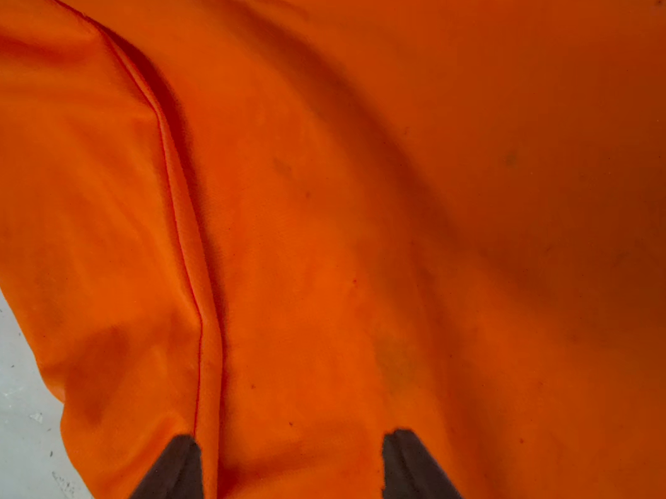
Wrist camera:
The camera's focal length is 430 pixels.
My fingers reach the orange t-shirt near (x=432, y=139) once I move 5.7 cm to the right, 3.6 cm up and 10.7 cm forward.
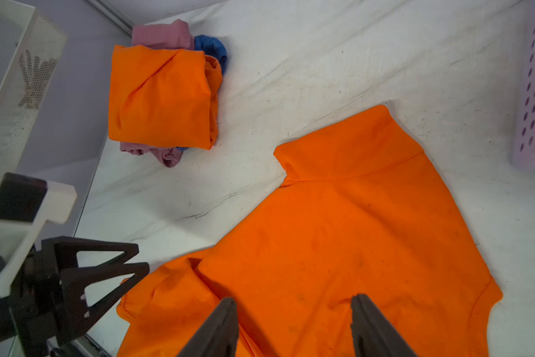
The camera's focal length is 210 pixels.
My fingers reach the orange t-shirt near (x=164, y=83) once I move 22.6 cm to the left, 7.0 cm up and 34.0 cm forward.
